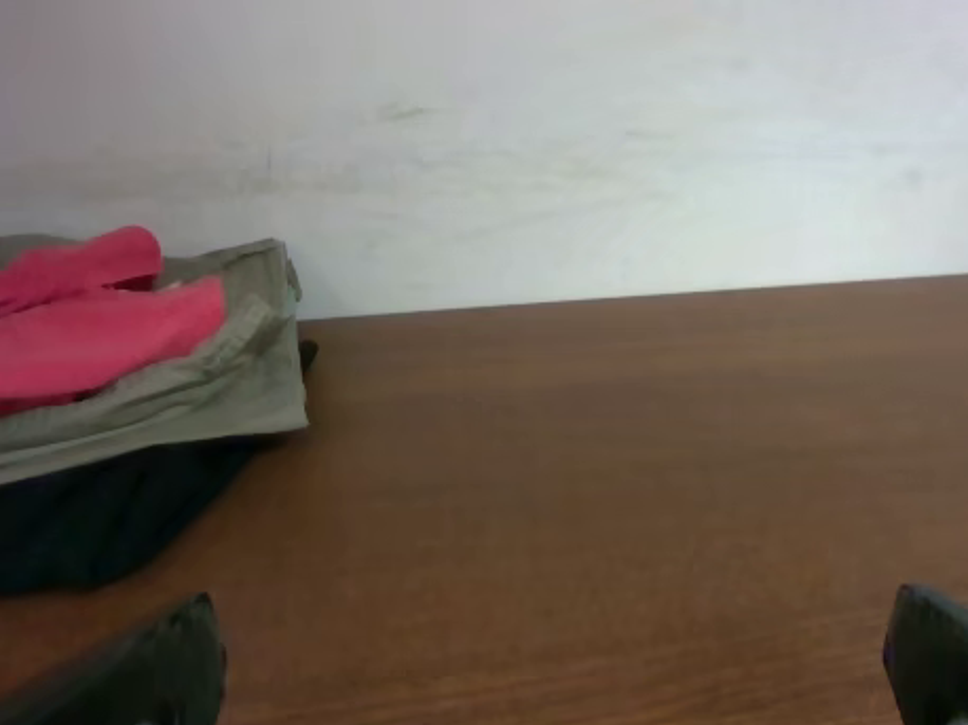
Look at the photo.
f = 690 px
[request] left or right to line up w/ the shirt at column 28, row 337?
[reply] left
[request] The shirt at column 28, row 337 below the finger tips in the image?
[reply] no
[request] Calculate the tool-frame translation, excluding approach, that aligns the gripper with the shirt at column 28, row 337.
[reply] left by 30.4 centimeters, then down by 7.6 centimeters
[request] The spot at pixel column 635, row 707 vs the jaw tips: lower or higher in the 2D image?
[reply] lower
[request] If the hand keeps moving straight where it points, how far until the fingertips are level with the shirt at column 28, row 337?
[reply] approx. 28.9 centimeters
